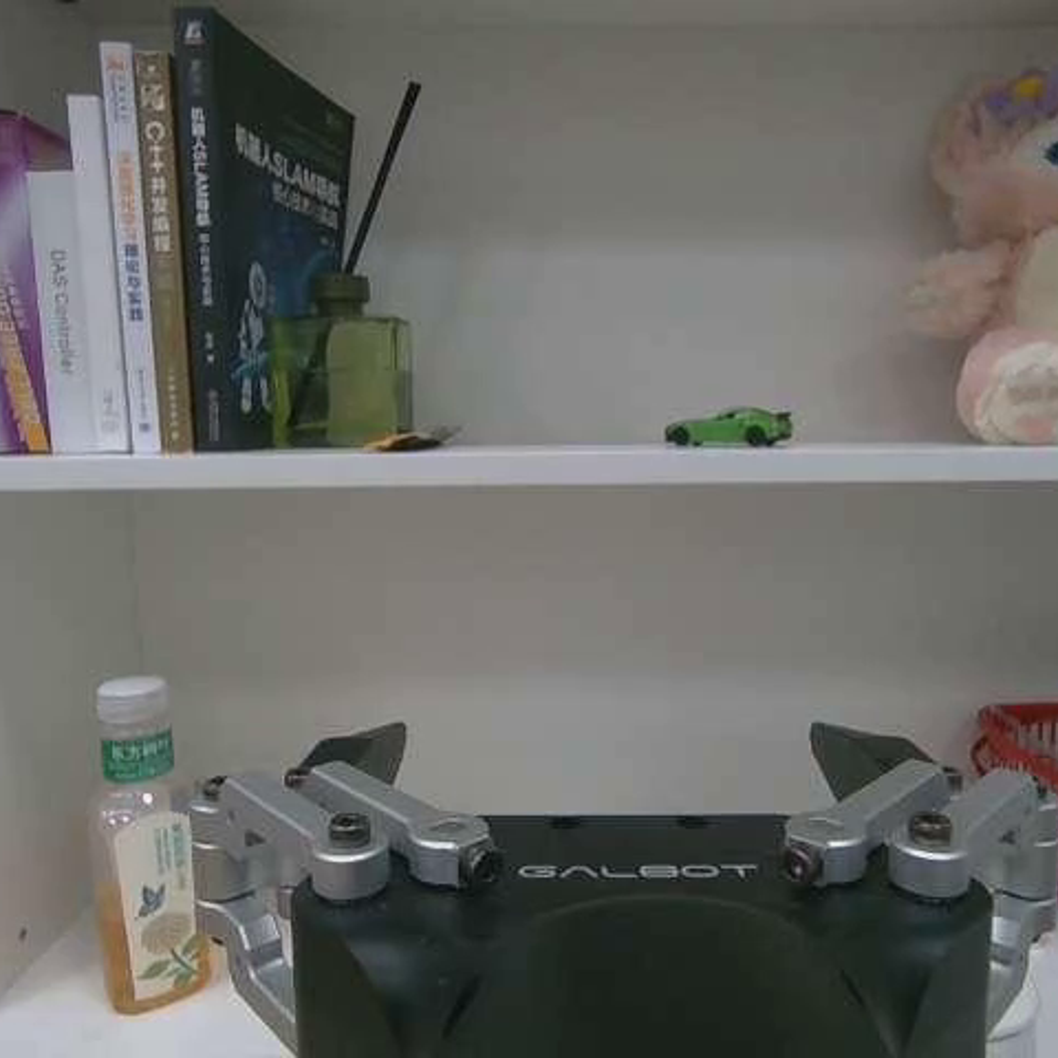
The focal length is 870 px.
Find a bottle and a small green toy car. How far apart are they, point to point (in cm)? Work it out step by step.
Bottle: at (153, 948), depth ≈ 53.1 cm
Small green toy car: at (754, 428), depth ≈ 53.9 cm
Gap in the image plane ≈ 49.2 cm
Depth gap = 53.9 − 53.1 = 0.8 cm
Total distance = √(gap in the image plane² + depth gap²) = √(49.2² + 0.8²) = 49.2 cm
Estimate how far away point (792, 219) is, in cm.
69.6
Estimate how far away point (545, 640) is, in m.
0.742
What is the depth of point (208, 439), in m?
0.530
